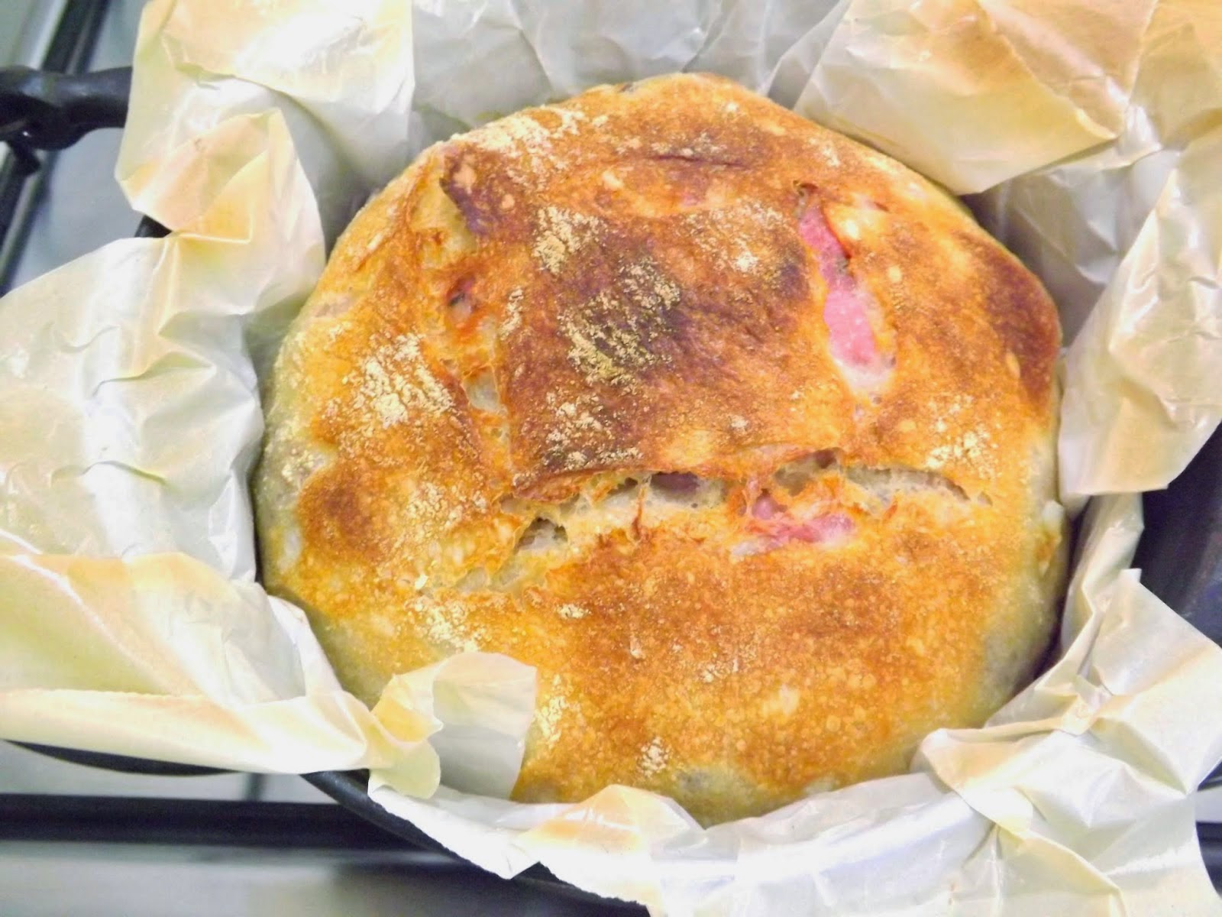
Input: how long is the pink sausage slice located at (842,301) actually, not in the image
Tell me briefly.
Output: 5.0 centimeters or so.
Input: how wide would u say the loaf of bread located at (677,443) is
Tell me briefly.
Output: About 20.3 centimeters, judging by the image.
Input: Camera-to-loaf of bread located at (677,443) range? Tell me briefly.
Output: About 39.5 centimeters.
